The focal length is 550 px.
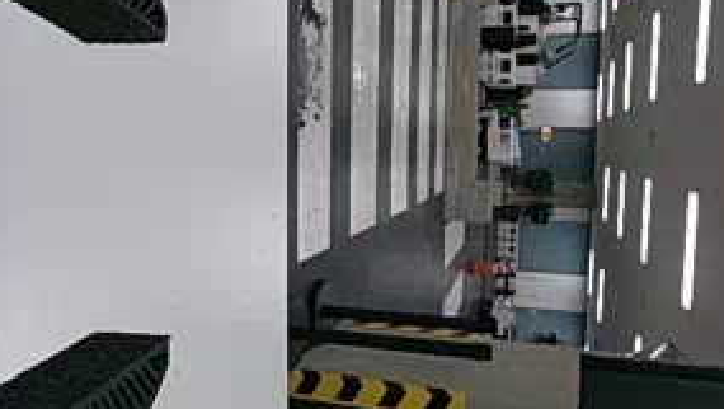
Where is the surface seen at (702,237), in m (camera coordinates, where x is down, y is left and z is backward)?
(0.330, -3.405, -5.434)

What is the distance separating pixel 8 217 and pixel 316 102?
2391mm

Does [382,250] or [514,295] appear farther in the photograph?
[514,295]

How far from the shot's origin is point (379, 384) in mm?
2346

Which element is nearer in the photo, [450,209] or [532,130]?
[450,209]

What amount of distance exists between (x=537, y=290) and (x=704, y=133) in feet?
23.224

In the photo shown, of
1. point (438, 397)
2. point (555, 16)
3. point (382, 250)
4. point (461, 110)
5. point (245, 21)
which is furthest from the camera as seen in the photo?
point (555, 16)

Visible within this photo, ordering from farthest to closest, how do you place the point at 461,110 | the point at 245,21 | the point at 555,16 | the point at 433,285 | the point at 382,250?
the point at 555,16 → the point at 461,110 → the point at 433,285 → the point at 382,250 → the point at 245,21

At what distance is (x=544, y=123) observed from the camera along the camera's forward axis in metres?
11.628

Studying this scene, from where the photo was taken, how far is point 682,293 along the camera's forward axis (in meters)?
5.916

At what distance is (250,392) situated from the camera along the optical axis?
0.583m

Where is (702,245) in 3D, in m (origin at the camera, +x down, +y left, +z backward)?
(0.406, -3.399, -5.427)

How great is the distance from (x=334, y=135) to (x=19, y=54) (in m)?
2.607

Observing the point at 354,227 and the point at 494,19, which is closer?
the point at 354,227

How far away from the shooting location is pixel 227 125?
20.20 inches

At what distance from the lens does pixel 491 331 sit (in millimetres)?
2605

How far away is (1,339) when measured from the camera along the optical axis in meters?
0.306

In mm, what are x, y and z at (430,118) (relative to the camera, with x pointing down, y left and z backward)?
(-847, -673, -5366)

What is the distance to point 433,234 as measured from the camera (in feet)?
19.538

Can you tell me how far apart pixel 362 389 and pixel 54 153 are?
2187 millimetres

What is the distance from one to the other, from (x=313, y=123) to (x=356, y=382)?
119.5 cm

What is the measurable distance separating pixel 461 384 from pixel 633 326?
7050 mm

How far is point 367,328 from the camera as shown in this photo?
307.0cm
